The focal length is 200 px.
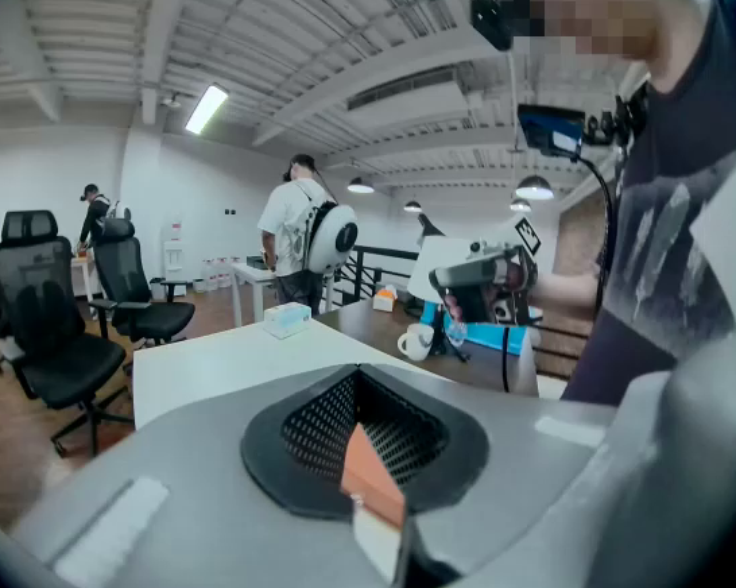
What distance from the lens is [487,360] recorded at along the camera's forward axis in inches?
22.61

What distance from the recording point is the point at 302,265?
3.722ft

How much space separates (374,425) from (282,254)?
3.780 feet

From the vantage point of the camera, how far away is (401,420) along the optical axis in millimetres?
84

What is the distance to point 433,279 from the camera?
28.1 cm

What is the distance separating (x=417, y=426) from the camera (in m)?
0.075

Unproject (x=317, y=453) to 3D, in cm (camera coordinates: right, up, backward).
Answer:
(-2.0, -7.1, -7.7)

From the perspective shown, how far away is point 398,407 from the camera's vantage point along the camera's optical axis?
0.277 ft

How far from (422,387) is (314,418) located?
0.049 meters

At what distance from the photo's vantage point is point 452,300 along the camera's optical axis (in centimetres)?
28.5

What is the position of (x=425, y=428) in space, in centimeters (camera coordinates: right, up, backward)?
(2.3, -5.2, -7.2)

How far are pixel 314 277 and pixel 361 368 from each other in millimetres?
1149

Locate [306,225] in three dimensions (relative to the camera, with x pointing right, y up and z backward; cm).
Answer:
(-33.7, 37.6, -104.9)

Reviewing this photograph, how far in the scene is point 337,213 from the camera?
1.020 metres

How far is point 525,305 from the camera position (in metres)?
0.267
